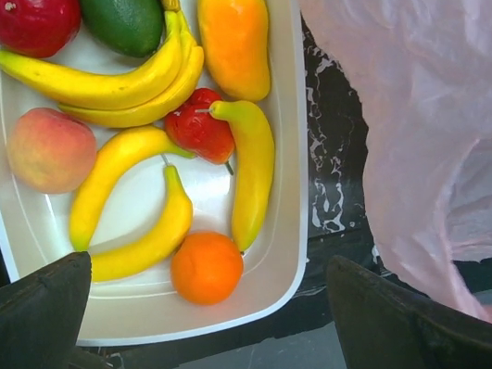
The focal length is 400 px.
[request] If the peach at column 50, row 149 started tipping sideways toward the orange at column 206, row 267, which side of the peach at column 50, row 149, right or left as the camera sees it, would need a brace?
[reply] right
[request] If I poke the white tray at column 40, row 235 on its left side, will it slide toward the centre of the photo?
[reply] yes
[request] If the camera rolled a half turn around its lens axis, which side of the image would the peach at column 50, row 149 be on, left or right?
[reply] right
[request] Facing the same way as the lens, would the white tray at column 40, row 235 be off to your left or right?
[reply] left
